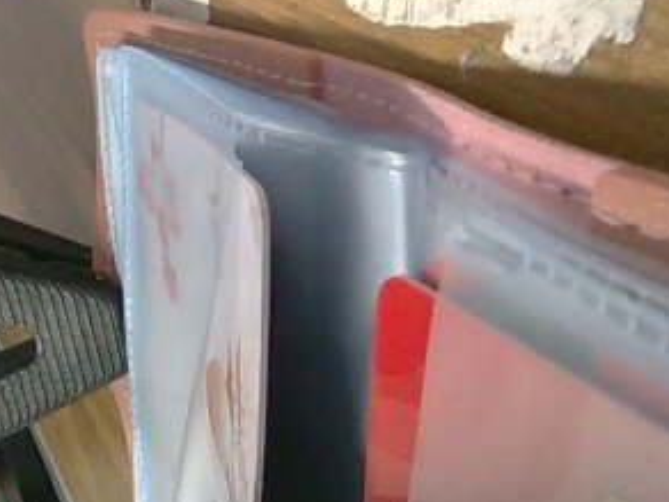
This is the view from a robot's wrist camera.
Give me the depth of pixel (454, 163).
7.3cm
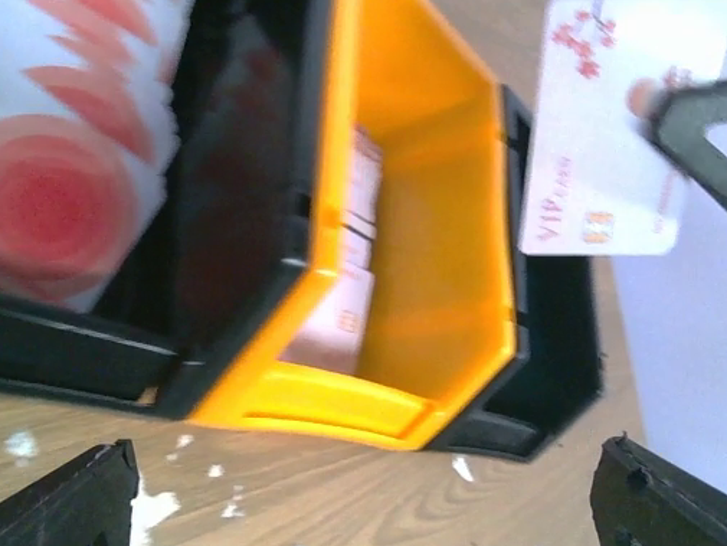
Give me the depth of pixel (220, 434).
21.2cm
